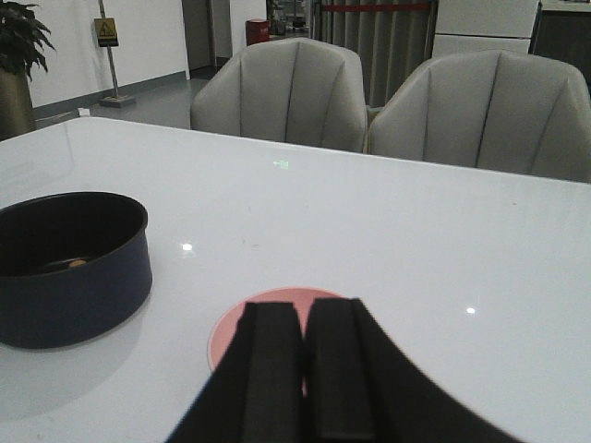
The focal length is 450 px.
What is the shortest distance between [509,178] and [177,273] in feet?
1.908

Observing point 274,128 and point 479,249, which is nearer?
point 479,249

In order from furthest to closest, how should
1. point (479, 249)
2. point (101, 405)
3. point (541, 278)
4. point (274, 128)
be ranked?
point (274, 128)
point (479, 249)
point (541, 278)
point (101, 405)

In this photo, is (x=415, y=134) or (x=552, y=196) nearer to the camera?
(x=552, y=196)

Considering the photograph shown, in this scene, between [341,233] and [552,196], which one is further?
[552,196]

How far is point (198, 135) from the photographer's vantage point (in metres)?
1.013

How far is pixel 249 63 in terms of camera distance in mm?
1226

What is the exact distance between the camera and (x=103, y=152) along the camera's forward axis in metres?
0.905

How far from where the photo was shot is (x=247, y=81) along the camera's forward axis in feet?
4.043

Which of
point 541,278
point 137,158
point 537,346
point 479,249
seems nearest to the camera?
point 537,346

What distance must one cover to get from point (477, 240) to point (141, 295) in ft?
1.384

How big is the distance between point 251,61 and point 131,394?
1.014 metres

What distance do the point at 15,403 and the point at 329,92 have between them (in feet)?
3.156

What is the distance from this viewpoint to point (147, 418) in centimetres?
35.4

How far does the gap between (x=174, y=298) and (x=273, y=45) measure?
0.920 m

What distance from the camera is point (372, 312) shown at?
0.467 m

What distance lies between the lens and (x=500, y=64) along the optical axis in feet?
3.439

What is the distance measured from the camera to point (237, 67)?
1.228 metres

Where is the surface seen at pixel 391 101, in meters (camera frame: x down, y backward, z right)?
(-0.260, -1.081, 0.233)

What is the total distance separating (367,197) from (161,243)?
32.4 centimetres

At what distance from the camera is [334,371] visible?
0.085m

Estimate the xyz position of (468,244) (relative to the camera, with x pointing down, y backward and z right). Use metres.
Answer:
(0.043, -0.590, 0.227)

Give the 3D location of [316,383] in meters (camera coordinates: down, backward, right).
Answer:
(0.031, -0.083, 0.004)
